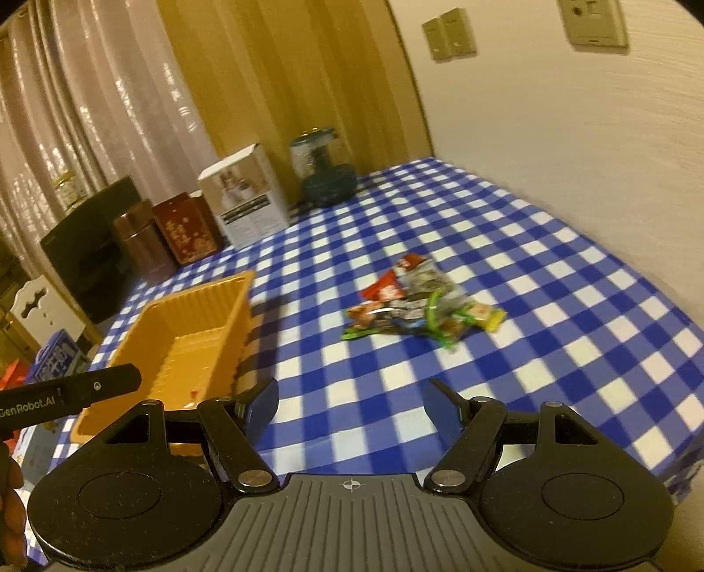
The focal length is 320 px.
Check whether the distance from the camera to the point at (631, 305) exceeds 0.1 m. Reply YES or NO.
YES
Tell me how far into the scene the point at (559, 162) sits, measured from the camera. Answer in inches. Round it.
Somewhere near 14 in.
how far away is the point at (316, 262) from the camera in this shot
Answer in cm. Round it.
About 52 cm from the camera.
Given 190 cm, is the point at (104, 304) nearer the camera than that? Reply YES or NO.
YES
